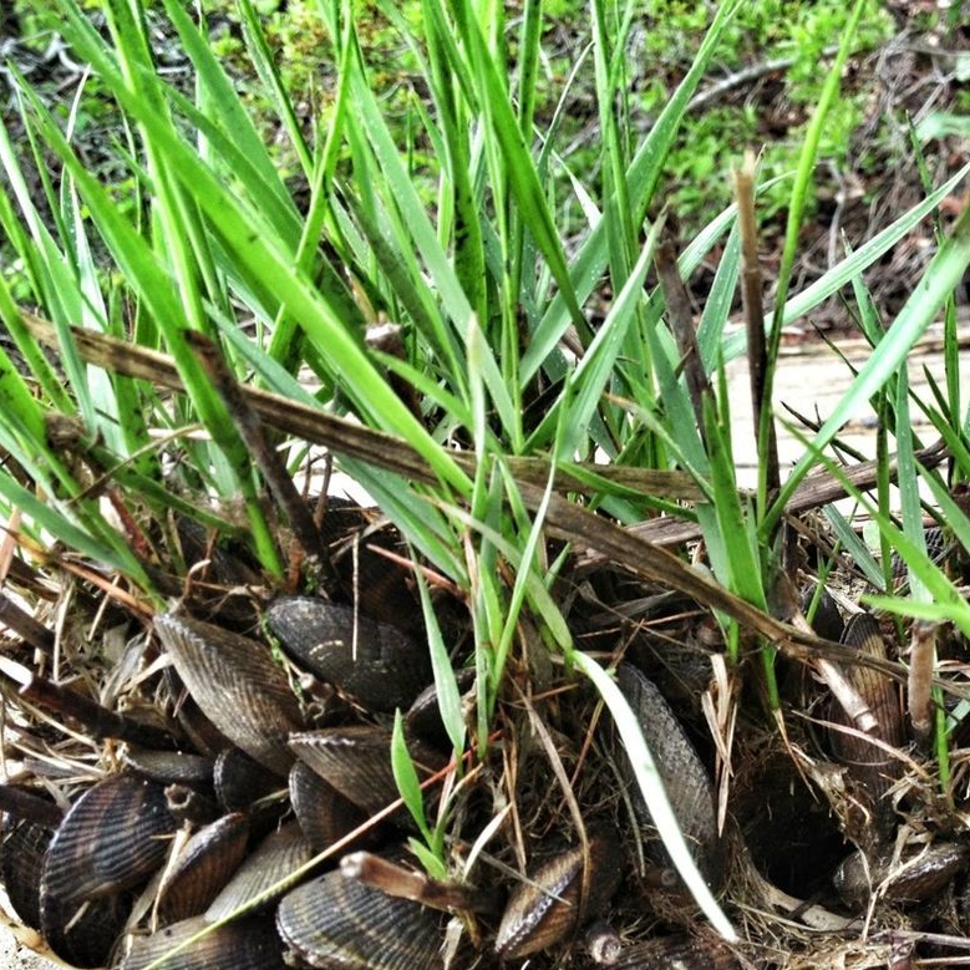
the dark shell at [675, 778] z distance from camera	57.3cm
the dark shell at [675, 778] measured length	7.0cm
